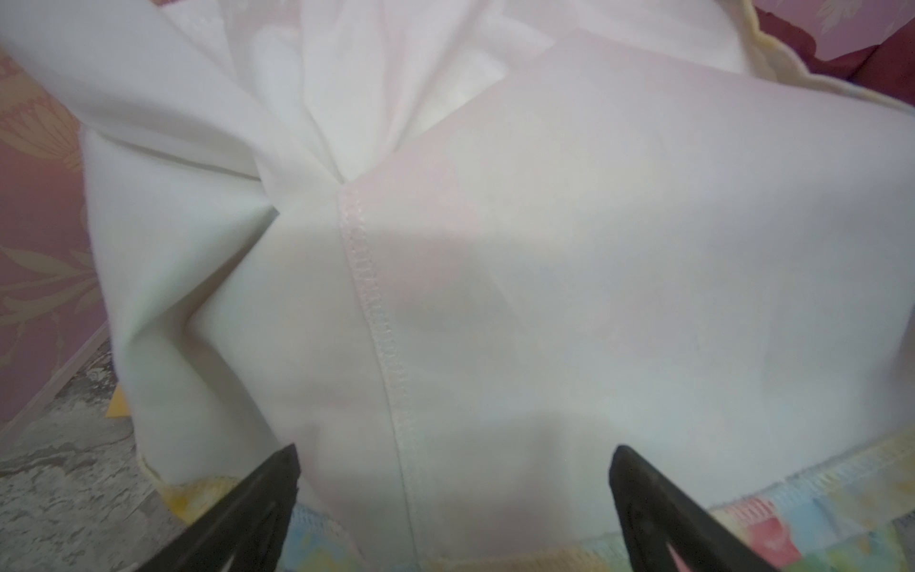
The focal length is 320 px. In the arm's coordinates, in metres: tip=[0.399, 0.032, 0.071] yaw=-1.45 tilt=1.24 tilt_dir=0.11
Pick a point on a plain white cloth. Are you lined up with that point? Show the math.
Plain white cloth: pixel (452, 282)
Spot straight below the gripper: (450, 481)
Error right in the image ~ -0.001 m
Error up in the image ~ 0.037 m
Image right, in the arm's axes = (cos(yaw), sin(yaw)) = (cos(-1.45), sin(-1.45)) = (0.121, -0.993)
Image up, in the arm's axes = (-sin(yaw), cos(yaw)) = (0.993, 0.121)
Move = error right * image right + error up * image up = -0.001 * (0.121, -0.993) + 0.037 * (0.993, 0.121) = (0.037, 0.005) m
New position = tip + move = (0.399, 0.032) + (0.037, 0.005) = (0.436, 0.037) m
Length of the move = sqrt(0.037**2 + 0.005**2) = 0.037 m
Lined up (within 0.02 m)? 0.037 >= 0.02, so no
